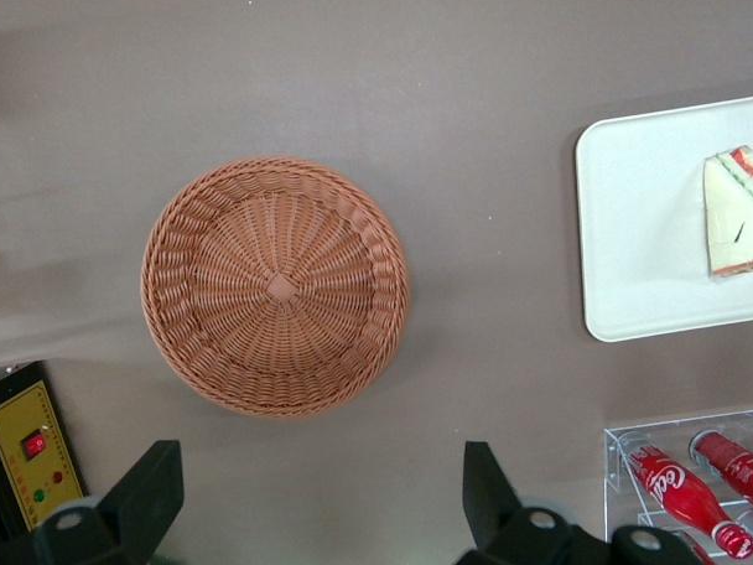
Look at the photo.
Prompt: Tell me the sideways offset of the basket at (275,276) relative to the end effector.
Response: 8.8cm to the left

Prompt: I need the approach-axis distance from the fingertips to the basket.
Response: 40.9cm

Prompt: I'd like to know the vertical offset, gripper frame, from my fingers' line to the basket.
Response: 0.6cm up

